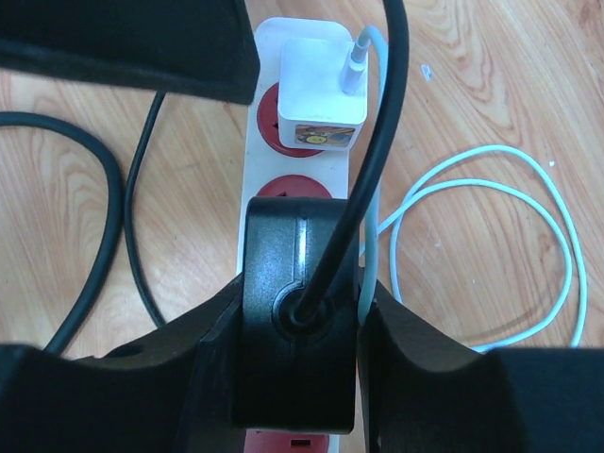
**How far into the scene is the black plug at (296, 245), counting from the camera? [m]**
About 0.105 metres.

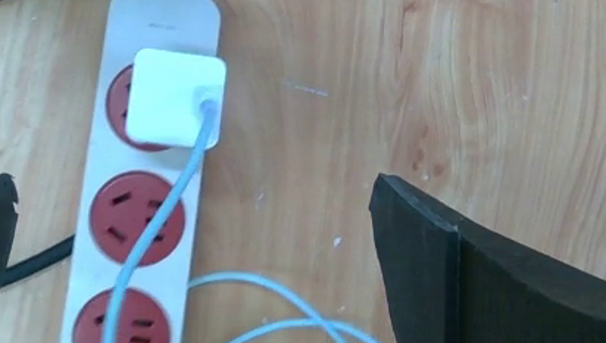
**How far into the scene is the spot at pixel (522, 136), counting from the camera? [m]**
About 0.316 metres.

